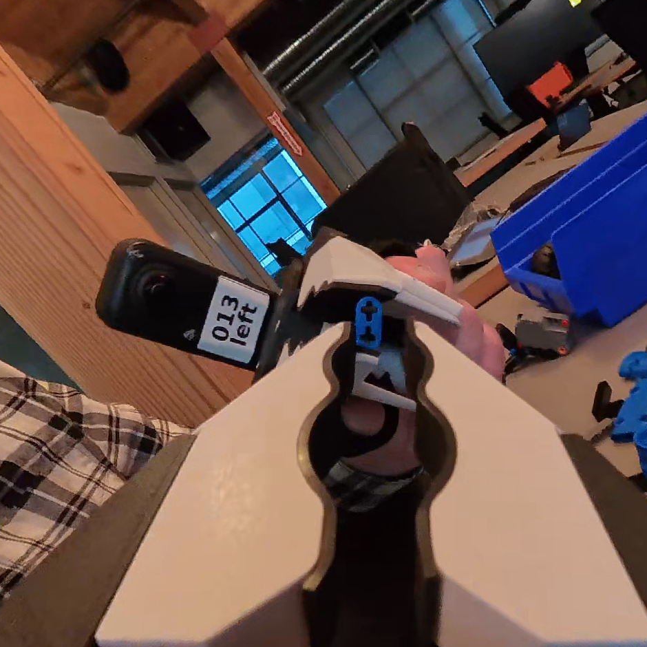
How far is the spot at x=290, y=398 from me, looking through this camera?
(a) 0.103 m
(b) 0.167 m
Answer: (a)
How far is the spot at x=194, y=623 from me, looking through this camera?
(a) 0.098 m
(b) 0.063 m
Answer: (b)
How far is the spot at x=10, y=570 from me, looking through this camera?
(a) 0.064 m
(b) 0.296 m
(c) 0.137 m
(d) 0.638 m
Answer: (b)
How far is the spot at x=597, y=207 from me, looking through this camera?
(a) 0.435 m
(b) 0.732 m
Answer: (a)
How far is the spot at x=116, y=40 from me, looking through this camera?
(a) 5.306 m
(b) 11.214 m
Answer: (a)
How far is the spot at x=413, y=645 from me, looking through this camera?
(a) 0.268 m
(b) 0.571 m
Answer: (a)
